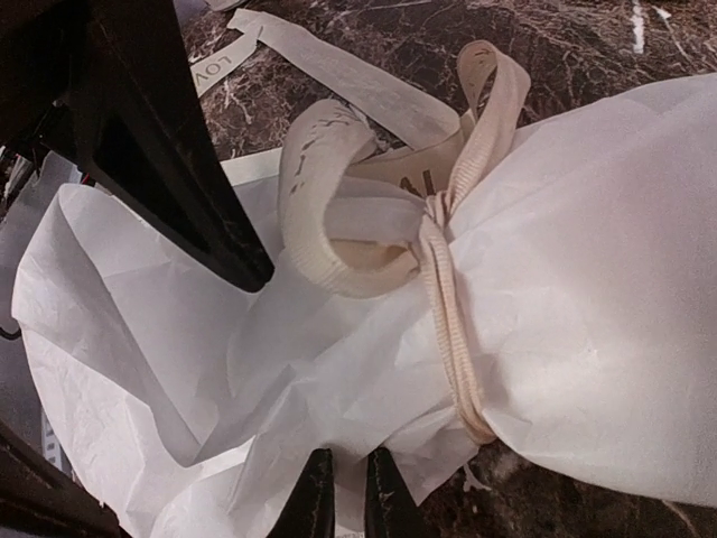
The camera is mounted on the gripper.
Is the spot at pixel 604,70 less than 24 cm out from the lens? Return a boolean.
true
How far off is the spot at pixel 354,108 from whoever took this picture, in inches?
6.9
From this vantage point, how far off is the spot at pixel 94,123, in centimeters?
7.6
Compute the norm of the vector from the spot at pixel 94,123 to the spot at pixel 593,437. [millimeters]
132
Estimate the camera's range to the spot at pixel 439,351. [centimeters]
7.8
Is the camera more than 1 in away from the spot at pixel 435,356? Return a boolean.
true
